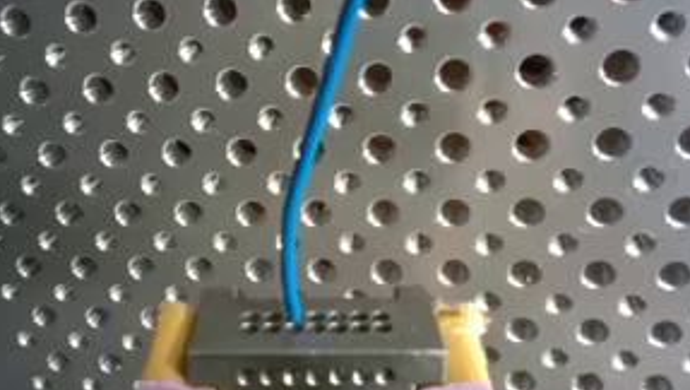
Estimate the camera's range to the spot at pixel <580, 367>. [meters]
0.223 meters
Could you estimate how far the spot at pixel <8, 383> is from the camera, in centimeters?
25.5 centimeters
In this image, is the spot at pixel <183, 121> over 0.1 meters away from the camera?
yes
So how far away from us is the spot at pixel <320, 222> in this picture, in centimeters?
21.5 centimeters
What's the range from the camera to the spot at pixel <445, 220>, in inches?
8.2 inches
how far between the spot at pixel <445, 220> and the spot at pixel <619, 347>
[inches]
2.6 inches
